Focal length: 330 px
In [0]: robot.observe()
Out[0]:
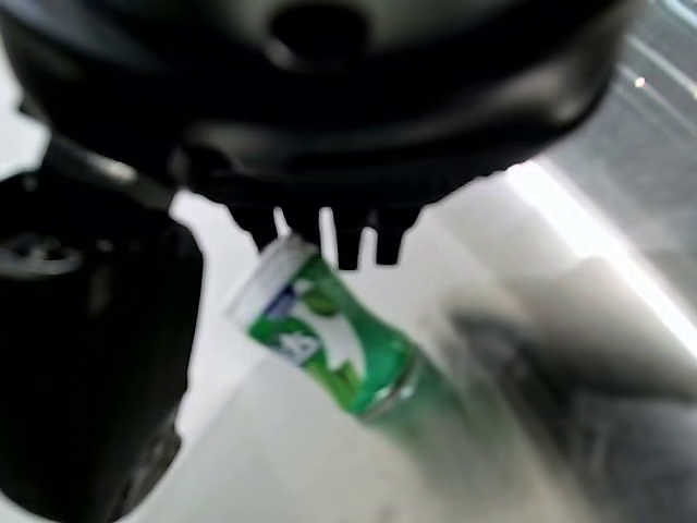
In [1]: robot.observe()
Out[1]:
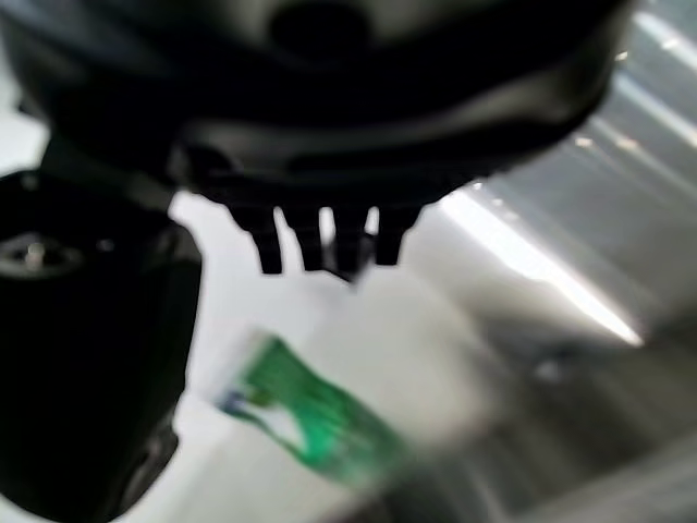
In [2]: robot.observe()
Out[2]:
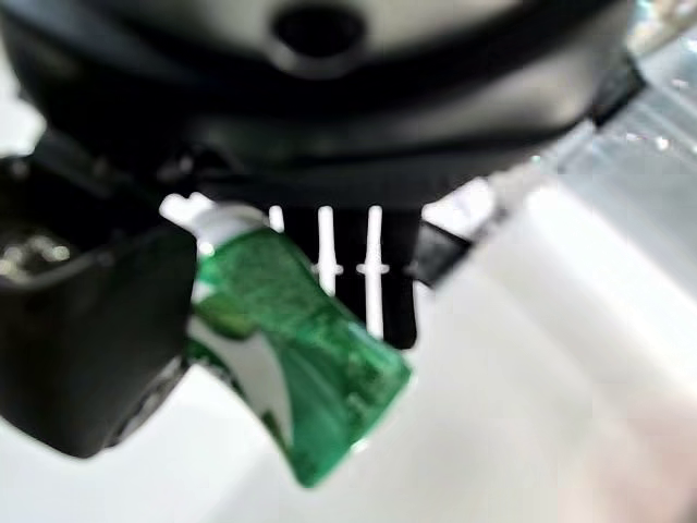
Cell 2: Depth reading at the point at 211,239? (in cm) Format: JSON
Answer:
{"estimate_cm": 8.4}
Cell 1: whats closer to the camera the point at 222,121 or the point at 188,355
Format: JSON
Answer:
{"estimate": "point at 222,121"}
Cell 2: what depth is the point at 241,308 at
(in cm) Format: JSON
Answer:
{"estimate_cm": 7.8}
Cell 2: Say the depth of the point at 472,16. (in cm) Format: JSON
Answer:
{"estimate_cm": 4.1}
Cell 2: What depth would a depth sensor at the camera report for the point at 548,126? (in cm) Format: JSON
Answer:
{"estimate_cm": 5.3}
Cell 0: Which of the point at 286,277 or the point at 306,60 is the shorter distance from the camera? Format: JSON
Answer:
{"estimate": "point at 306,60"}
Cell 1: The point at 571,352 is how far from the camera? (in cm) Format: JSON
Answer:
{"estimate_cm": 24.8}
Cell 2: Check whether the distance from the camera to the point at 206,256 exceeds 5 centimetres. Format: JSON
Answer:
{"estimate": true}
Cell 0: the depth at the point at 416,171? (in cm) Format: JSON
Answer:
{"estimate_cm": 6.1}
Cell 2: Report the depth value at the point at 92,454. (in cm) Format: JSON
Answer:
{"estimate_cm": 6.4}
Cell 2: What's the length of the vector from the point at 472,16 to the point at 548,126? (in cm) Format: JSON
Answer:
{"estimate_cm": 2.2}
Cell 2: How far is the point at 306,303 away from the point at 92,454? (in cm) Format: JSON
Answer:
{"estimate_cm": 5.1}
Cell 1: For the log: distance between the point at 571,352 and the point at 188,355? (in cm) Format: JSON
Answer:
{"estimate_cm": 27.1}
